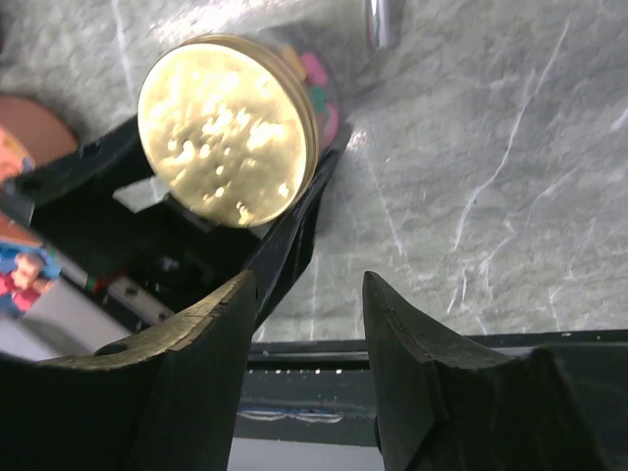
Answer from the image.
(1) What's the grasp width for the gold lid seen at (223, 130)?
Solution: 3 in
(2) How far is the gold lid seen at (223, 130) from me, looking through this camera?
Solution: 7 in
